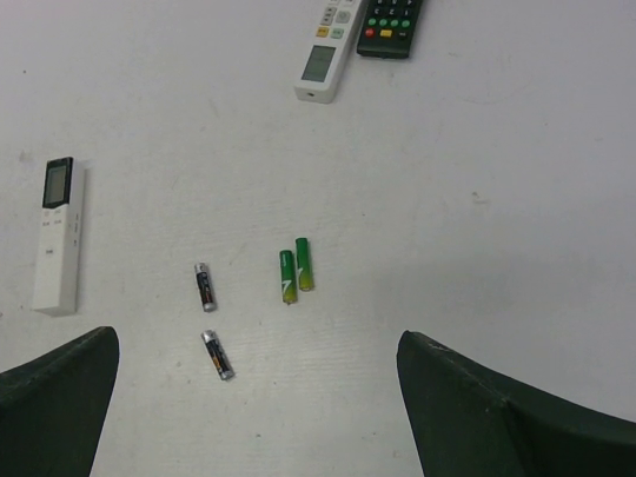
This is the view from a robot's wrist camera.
Question: How far must the arm move sideways so the gripper is aligned with the white remote control @ (336, 32) (cm)? No need to be exact. Say it as you would aloud.
Answer: Seven centimetres right

Question: gripper pushed 10 centimetres where it points... still short of the white remote control @ (336, 32)? Reply YES or NO.
Answer: YES

